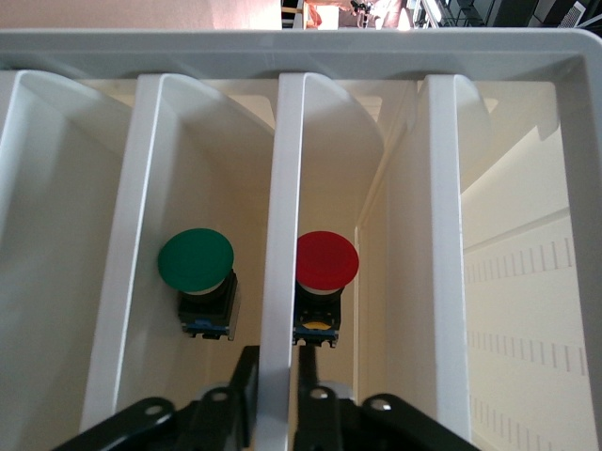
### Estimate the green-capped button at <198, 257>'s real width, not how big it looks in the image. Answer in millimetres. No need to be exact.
~37 millimeters

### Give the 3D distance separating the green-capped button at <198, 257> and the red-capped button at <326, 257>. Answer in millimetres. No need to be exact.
~66 millimeters

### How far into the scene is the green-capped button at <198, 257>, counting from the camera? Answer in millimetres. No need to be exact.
~186 millimeters

